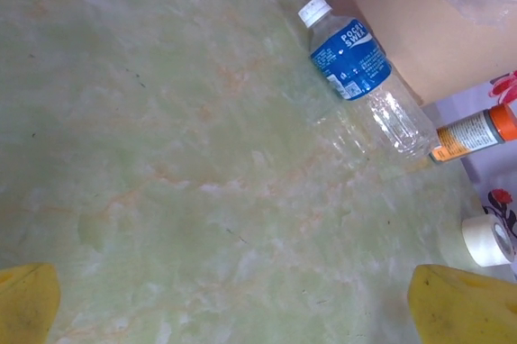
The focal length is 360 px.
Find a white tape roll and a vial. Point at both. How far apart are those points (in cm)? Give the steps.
White tape roll: at (489, 240), depth ≈ 46.4 cm
Vial: at (472, 134), depth ≈ 48.3 cm
Offset in the image plane ≈ 14.2 cm
Depth offset = 48.3 - 46.4 = 1.9 cm
Straight-line distance = √(offset in the image plane² + depth offset²) = √(14.2² + 1.9²) = 14.3 cm
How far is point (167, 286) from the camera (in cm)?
19.2
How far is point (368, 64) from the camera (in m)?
0.363
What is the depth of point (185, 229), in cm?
21.3
